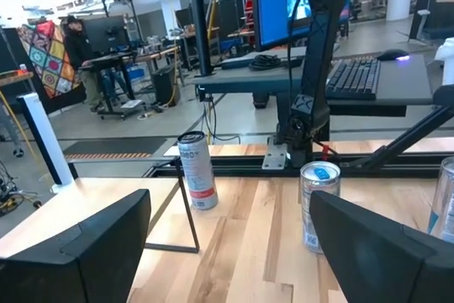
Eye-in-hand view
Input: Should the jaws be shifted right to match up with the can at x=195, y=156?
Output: No
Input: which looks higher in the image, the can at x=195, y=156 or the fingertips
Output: The can at x=195, y=156
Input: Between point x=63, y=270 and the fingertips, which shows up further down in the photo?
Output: Point x=63, y=270
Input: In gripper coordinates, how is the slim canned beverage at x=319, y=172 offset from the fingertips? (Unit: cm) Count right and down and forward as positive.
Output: [14.6, 9.5, 24.7]
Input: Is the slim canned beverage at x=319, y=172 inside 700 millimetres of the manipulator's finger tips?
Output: Yes
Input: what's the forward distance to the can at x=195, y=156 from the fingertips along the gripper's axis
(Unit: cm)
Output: 38.1
